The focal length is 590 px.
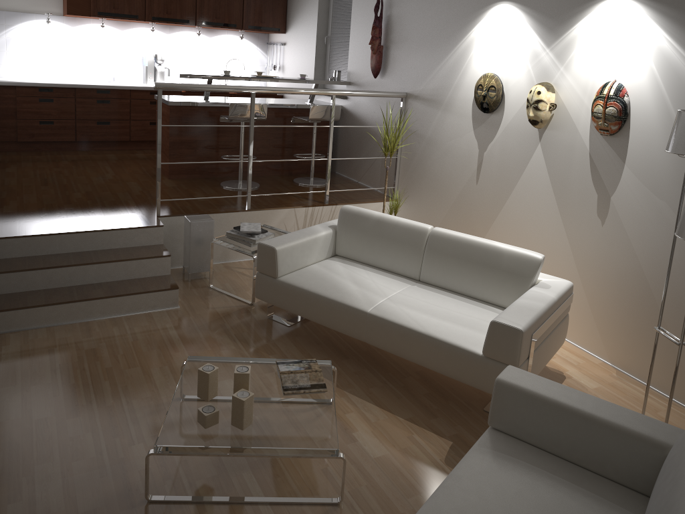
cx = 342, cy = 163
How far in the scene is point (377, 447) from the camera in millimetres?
2764

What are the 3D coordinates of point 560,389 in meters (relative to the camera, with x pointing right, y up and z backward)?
(0.86, -0.88, -2.29)

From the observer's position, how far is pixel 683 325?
2.69 meters

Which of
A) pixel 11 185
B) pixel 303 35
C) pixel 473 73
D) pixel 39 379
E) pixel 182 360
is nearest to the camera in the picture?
pixel 39 379

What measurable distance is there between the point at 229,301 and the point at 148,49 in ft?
15.4

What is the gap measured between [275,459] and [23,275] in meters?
2.20

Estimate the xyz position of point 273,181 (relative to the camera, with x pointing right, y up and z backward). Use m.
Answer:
(-0.73, -0.19, -6.18)

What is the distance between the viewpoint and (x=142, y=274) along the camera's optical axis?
417 centimetres

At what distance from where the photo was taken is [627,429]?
208cm

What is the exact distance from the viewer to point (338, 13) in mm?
6989

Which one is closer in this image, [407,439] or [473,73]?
[407,439]

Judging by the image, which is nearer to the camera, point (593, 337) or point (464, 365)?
point (464, 365)

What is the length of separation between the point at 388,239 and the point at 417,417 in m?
1.23

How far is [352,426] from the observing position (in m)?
2.91

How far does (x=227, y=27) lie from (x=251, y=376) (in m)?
5.62

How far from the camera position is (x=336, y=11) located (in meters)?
7.03

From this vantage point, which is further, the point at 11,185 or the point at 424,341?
the point at 11,185

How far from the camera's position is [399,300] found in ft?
11.4

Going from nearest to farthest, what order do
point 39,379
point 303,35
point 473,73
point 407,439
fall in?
1. point 407,439
2. point 39,379
3. point 473,73
4. point 303,35

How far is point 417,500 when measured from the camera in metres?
2.45

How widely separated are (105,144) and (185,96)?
154cm

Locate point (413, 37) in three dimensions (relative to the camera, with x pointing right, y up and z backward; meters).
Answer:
(0.66, 1.17, -5.45)

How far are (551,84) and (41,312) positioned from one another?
3.65 m
